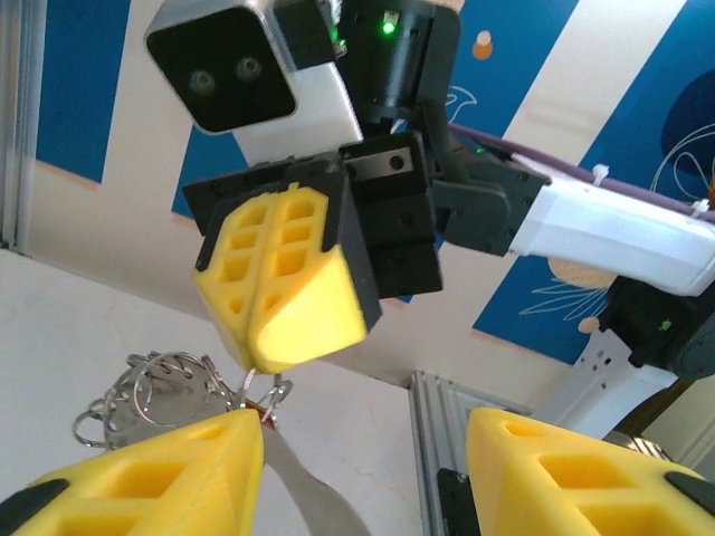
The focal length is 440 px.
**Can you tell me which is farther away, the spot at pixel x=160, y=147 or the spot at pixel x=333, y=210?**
the spot at pixel x=160, y=147

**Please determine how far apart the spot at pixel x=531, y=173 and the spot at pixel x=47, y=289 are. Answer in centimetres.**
66.4 centimetres

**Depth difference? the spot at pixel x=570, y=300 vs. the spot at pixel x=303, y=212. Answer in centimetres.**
60.1 centimetres

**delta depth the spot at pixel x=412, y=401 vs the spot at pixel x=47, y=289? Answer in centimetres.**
12.8 centimetres

